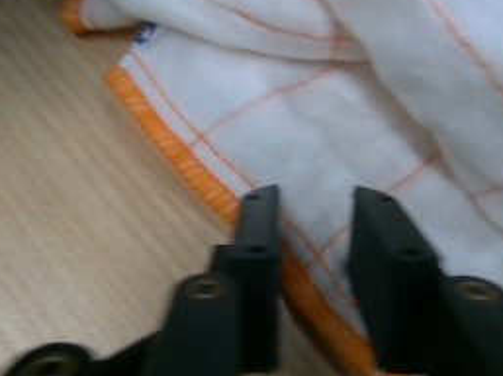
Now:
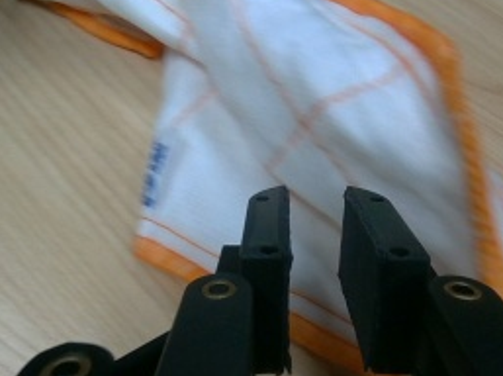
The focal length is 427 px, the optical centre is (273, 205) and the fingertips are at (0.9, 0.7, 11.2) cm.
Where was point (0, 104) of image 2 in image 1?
[54, 113]
